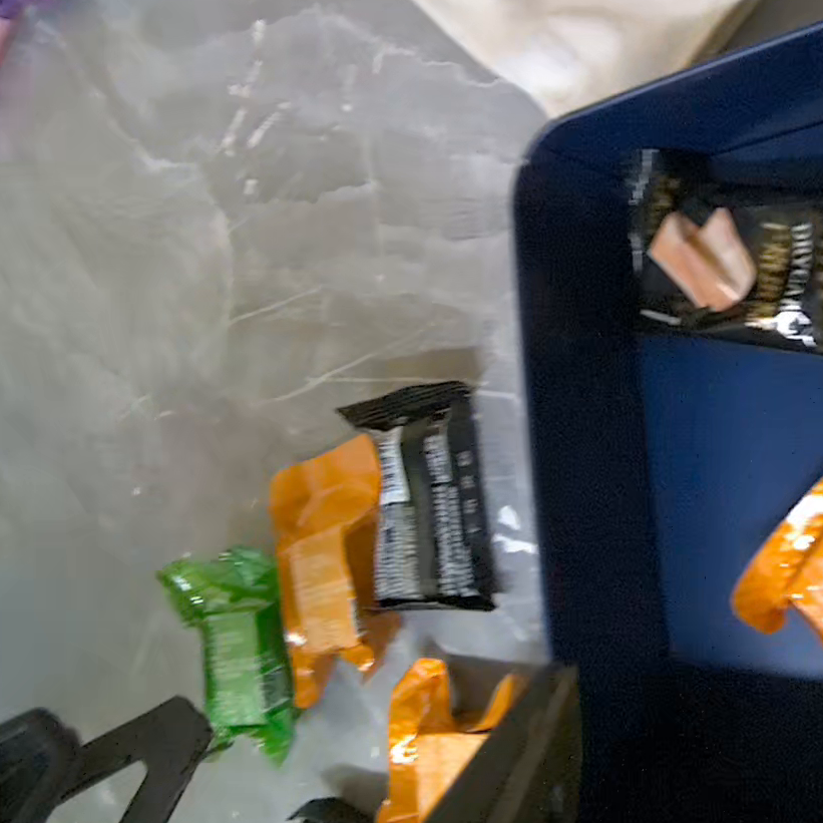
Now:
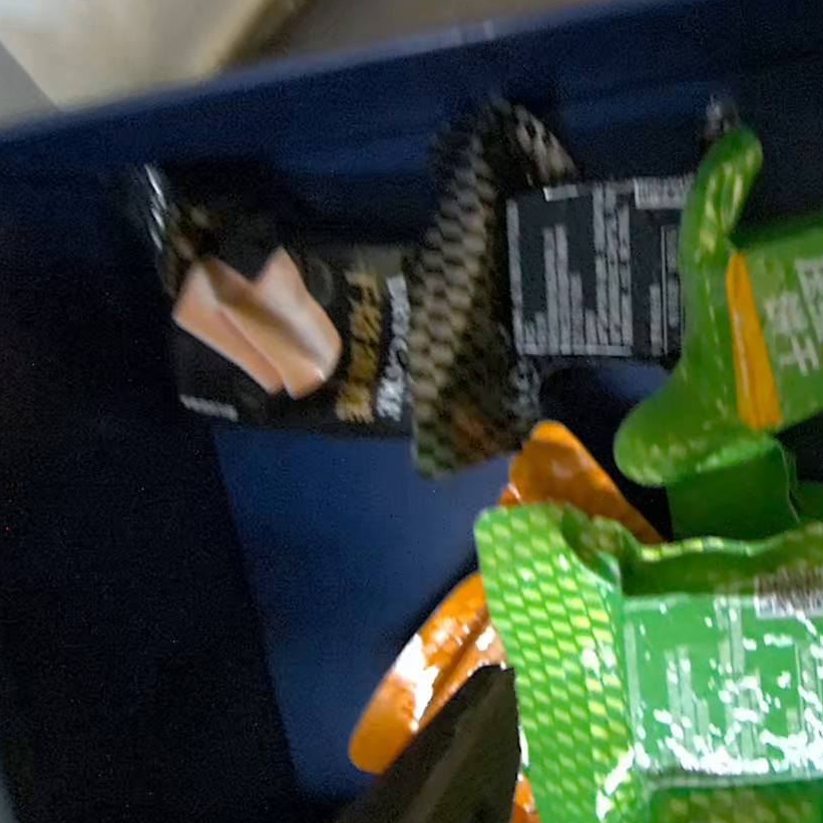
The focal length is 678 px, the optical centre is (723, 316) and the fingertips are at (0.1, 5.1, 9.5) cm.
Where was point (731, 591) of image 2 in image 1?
out of view
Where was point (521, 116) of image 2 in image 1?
out of view
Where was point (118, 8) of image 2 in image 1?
[607, 74]
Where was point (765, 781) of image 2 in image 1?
out of view
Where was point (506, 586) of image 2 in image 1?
out of view
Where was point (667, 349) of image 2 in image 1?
out of view
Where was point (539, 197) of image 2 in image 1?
out of view
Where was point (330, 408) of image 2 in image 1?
[742, 321]
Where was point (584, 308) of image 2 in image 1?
out of view
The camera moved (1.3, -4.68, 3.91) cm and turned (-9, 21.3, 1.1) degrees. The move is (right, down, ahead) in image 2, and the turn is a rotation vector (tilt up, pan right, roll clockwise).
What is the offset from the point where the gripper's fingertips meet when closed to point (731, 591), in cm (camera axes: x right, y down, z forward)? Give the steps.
Match in image 1: out of view, so can't triangulate
Estimated depth ≈ 12.5 cm
Right of the camera ≈ 0.2 cm
Down from the camera ≈ 4.7 cm
From the fingertips = (right, down, depth) − fingertips = (0.2, 4.7, 12.5) − (0.1, 5.1, 9.5) = (0.1, -0.4, 3.0) cm
Between the fingers? no
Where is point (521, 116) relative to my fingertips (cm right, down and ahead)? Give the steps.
Match in image 1: out of view, so can't triangulate
Estimated depth ≈ 14.5 cm
Right of the camera ≈ -4.3 cm
Down from the camera ≈ -4.0 cm
From the fingertips = (right, down, depth) − fingertips = (-4.3, -4.0, 14.5) − (0.1, 5.1, 9.5) = (-4.4, -9.1, 5.0) cm
Between the fingers? no
